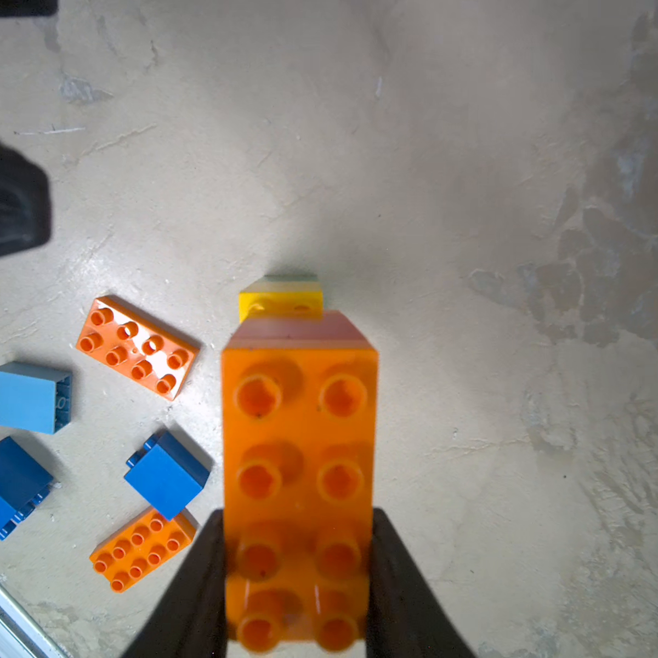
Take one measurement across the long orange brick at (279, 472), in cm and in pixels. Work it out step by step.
True size ≈ 3.4 cm
Edges: (223, 472), (373, 472)
Apparent size = 373 − 223 = 150 px
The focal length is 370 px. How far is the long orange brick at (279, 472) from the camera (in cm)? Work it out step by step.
Distance from the camera = focal length × true size ÷ apparent size = 370 × 3.4 ÷ 150 = 8.4 cm
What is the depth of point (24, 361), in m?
0.23
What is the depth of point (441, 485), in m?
0.24
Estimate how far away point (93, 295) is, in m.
0.22
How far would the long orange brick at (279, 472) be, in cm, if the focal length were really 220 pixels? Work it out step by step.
Distance from the camera = focal length × true size ÷ apparent size = 220 × 3.4 ÷ 150 = 5.0 cm
